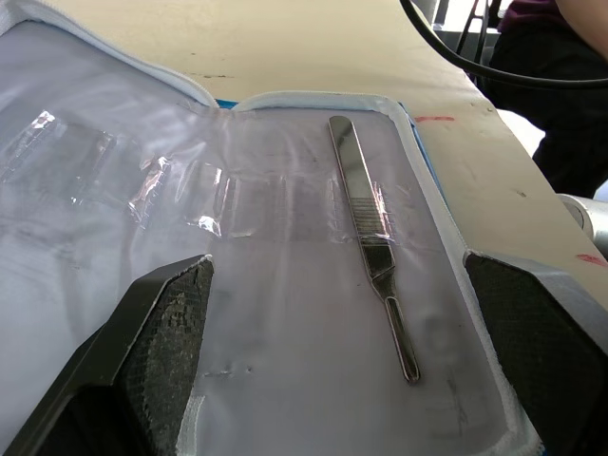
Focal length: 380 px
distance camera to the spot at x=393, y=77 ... 8.8 inches
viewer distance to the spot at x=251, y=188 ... 5.0 inches
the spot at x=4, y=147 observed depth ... 4.9 inches
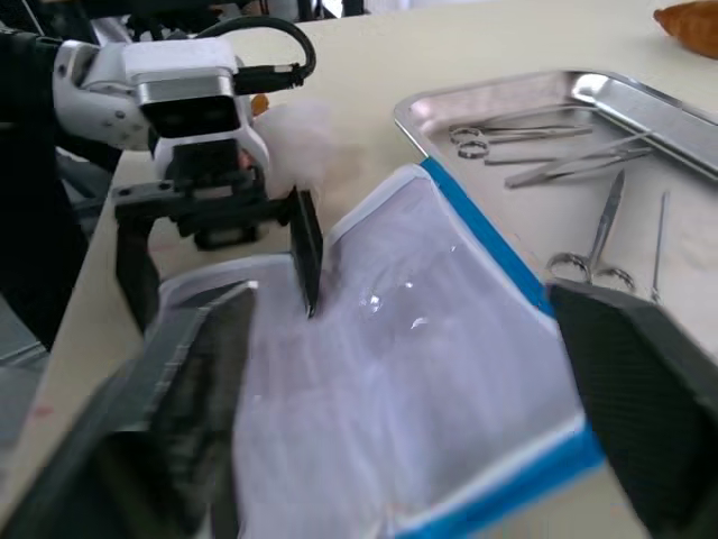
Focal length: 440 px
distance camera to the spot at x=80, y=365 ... 8.6 inches
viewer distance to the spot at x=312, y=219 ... 9.6 inches
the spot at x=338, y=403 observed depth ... 7.3 inches
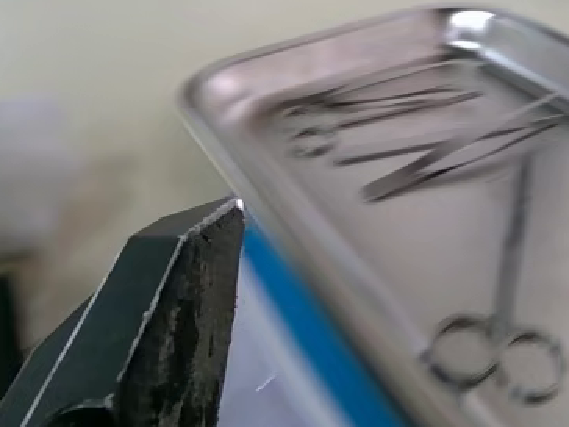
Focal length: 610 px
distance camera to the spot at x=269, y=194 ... 9.2 inches
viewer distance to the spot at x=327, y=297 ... 7.2 inches
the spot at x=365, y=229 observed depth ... 10.3 inches
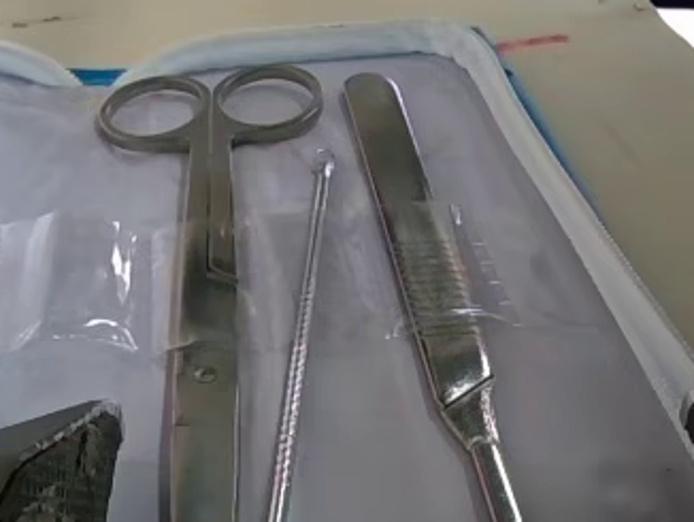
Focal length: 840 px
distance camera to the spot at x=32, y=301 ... 4.9 inches
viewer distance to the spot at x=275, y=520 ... 3.8 inches
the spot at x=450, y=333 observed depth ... 4.7 inches
